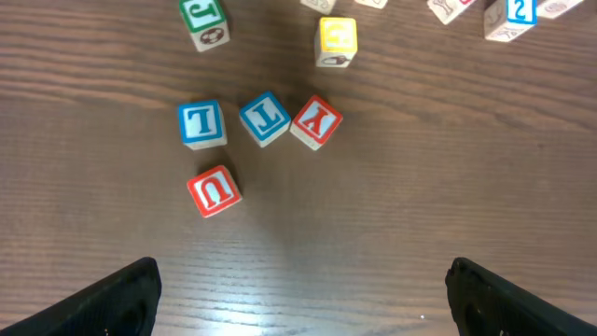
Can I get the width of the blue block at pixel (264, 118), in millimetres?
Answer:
The blue block at pixel (264, 118): about 33 millimetres.
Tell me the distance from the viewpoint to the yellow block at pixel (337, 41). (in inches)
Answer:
I'd estimate 9.8 inches.
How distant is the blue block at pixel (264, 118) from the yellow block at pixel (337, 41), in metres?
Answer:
About 0.088 metres apart.
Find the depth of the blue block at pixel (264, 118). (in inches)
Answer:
About 9.3 inches from the camera.
